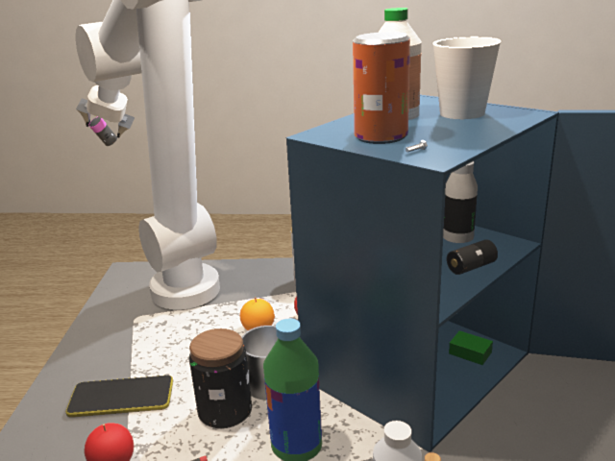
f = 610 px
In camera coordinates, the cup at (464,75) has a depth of 0.793 m.
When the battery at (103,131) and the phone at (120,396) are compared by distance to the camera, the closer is the phone.
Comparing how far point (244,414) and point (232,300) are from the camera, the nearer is point (244,414).
